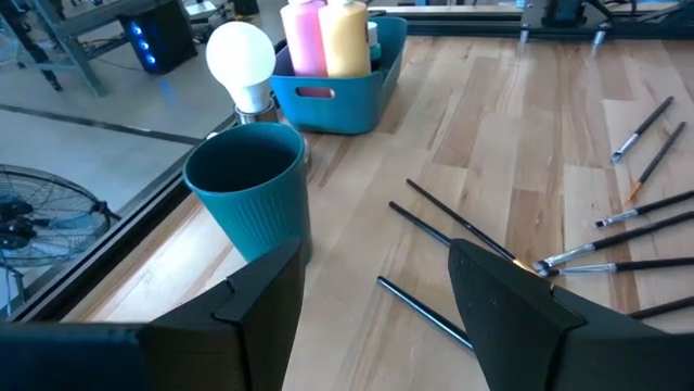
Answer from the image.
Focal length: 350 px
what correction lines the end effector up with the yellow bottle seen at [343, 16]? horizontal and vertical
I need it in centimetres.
left 1.7 centimetres, then up 10.6 centimetres
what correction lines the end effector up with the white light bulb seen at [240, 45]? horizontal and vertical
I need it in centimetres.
left 10.2 centimetres, then up 7.6 centimetres
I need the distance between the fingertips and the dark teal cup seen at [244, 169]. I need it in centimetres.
19.5 centimetres
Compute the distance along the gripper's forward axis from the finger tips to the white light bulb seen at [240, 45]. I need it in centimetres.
22.1 centimetres
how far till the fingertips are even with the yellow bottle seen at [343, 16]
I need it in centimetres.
28.9 centimetres
